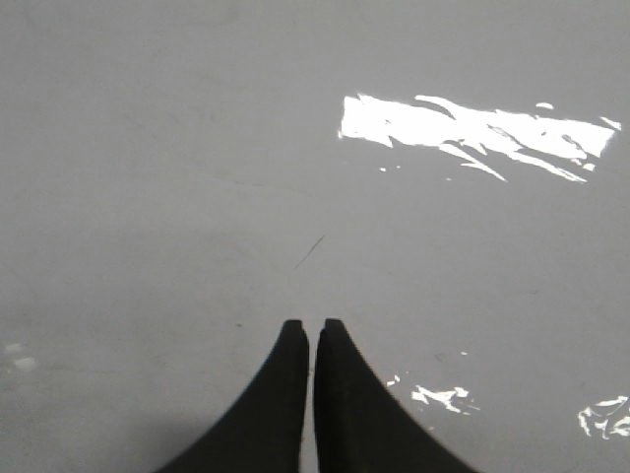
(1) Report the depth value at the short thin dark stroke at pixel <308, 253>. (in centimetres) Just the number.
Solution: 19.5
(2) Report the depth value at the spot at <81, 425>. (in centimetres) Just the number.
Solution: 17.4
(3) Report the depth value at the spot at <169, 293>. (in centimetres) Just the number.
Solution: 18.7
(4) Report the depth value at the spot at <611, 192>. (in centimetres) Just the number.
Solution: 21.1
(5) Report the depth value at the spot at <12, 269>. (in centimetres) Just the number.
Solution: 18.4
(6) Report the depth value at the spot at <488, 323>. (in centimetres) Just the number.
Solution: 19.5
